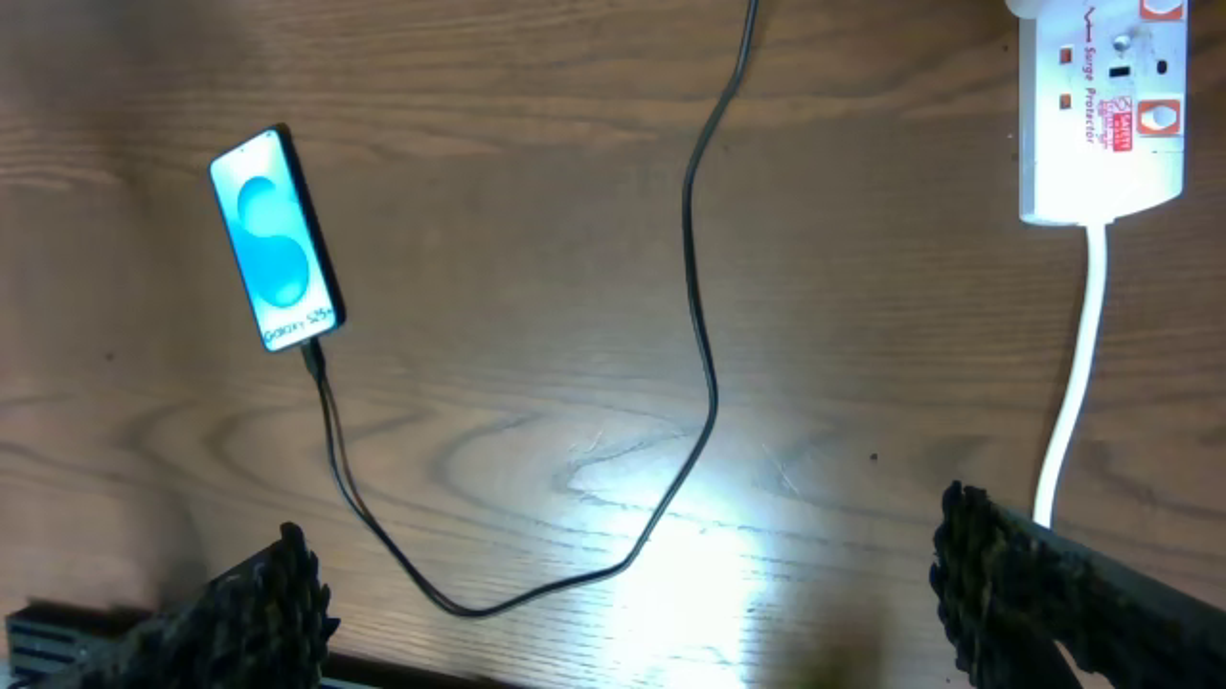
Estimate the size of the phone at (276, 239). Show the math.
Real size ≈ 15.5 cm
Opposite edges: (246, 143), (308, 340)
Size in the image = sqrt((308 - 246)^2 + (340 - 143)^2) = 207 px
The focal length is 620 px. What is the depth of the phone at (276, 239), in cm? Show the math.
Depth = focal length * real size / size in the image = 620 * 15.5 / 207 = 46.4 cm
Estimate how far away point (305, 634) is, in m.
0.091
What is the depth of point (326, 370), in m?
0.468
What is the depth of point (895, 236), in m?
0.354
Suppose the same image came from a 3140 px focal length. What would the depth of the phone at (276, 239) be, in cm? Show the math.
Depth = focal length * real size / size in the image = 3140 * 15.5 / 207 = 235.1 cm
